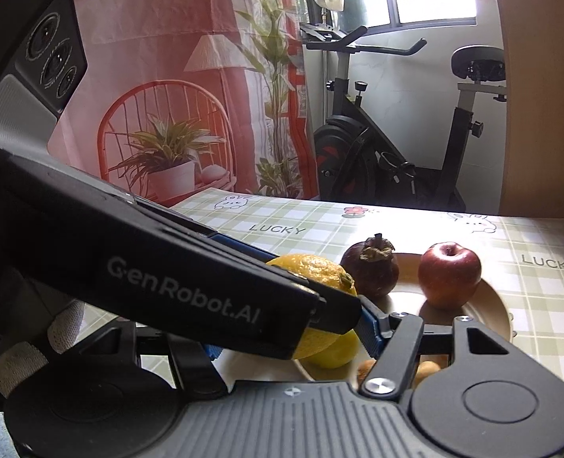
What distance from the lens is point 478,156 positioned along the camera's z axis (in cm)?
106.5

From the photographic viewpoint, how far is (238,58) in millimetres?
836

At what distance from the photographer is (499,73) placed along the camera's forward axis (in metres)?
0.60

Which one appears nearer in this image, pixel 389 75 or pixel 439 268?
pixel 439 268

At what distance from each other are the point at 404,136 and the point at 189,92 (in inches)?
39.78

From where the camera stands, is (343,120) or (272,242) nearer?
(272,242)

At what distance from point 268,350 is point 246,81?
3.193 feet

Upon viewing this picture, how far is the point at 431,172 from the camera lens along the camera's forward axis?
0.95 meters

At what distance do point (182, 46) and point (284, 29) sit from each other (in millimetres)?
476

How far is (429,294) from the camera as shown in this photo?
0.24 meters

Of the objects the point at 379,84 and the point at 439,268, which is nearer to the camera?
the point at 439,268

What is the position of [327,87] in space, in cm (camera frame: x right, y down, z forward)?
(20.2, -63.2, 121.2)

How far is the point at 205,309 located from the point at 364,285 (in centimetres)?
22.4

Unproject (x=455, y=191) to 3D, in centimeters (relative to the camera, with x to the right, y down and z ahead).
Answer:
(62.2, -13.3, 92.8)

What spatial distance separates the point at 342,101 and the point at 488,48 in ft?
2.34

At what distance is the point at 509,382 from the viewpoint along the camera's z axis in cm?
4.5

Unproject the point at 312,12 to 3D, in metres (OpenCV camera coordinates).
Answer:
(0.173, -1.310, 1.435)

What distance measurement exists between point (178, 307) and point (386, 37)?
4.929 ft

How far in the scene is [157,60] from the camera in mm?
665

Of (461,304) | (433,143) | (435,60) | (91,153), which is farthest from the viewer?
(433,143)

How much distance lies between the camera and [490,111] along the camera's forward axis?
0.94 m

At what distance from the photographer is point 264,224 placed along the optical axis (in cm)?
48.8

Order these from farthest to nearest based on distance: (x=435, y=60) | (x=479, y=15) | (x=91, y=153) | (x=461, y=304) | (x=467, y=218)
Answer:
(x=435, y=60) → (x=479, y=15) → (x=91, y=153) → (x=467, y=218) → (x=461, y=304)
